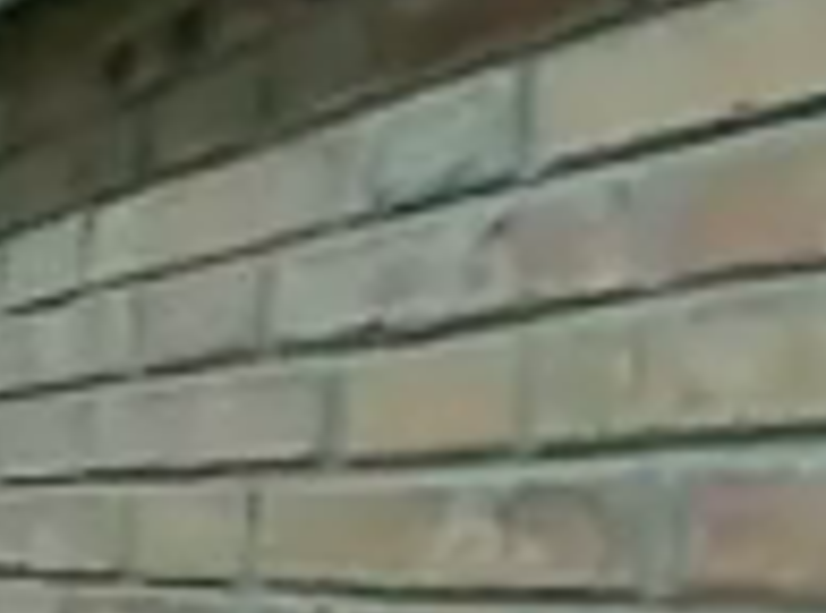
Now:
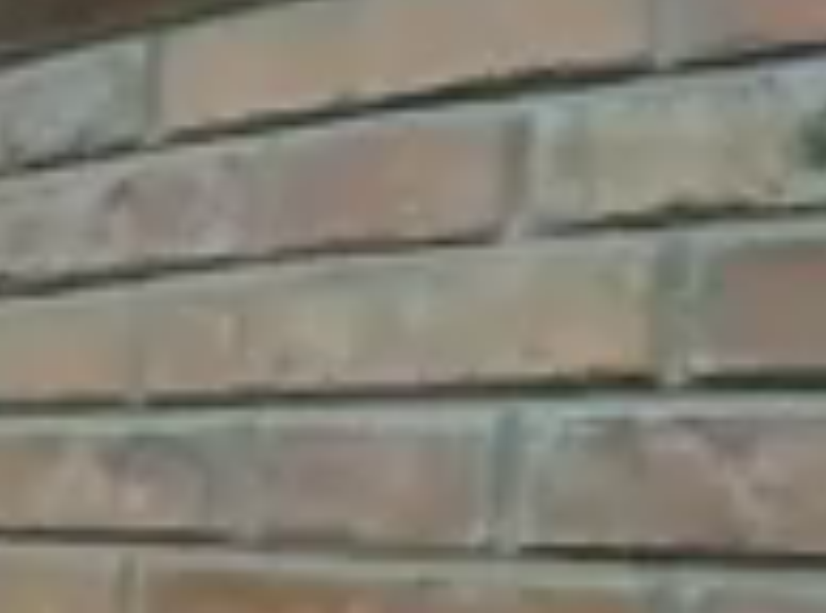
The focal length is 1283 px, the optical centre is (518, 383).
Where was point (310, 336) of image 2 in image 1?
[719, 371]
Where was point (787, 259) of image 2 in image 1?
out of view
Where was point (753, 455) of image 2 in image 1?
out of view
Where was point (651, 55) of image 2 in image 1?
out of view
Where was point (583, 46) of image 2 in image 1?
out of view
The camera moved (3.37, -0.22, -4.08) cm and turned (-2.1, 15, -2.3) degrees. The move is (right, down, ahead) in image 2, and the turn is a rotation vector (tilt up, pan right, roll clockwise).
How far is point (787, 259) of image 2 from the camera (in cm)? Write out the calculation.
Same point in image 1: out of view, so can't triangulate
Depth by eye ≈ 41.8 cm
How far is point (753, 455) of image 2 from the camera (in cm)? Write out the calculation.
Same point in image 1: out of view, so can't triangulate
Depth by eye ≈ 41.7 cm
